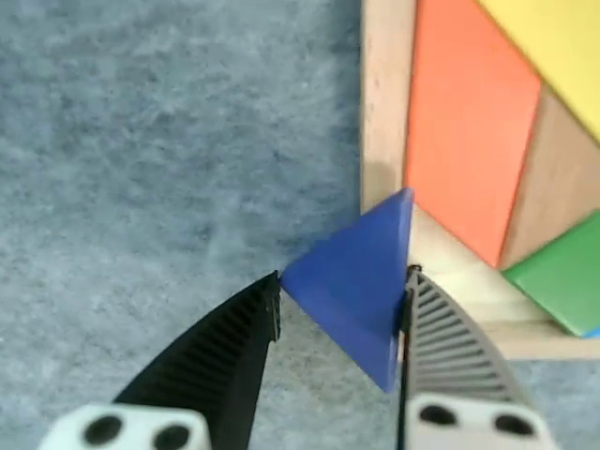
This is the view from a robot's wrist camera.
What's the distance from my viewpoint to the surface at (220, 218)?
about 4.5 inches
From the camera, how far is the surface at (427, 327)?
about 3.8 inches
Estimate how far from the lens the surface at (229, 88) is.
about 3.8 inches
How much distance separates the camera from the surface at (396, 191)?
about 3.9 inches
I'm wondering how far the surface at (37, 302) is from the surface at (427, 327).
about 4.7 inches
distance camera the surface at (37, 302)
about 5.3 inches
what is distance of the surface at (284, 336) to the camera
about 5.5 inches
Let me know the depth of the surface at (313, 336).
about 5.5 inches
